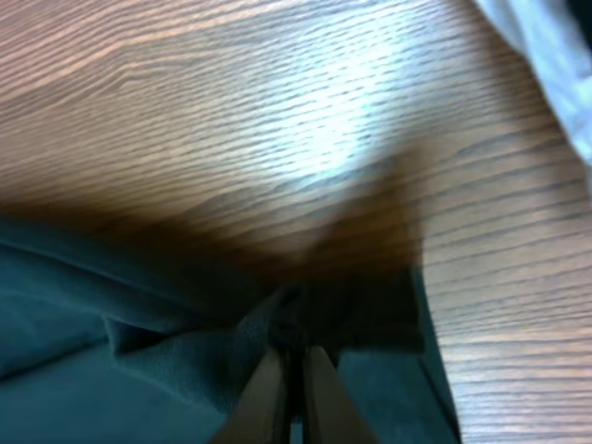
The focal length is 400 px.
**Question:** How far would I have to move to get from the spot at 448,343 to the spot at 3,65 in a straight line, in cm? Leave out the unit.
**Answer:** 34.3

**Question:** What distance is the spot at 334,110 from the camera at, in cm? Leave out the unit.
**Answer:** 22.6

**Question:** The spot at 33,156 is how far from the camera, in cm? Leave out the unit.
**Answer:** 27.8

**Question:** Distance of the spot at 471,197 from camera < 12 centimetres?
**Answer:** no

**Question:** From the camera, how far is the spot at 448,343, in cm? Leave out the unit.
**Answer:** 24.9

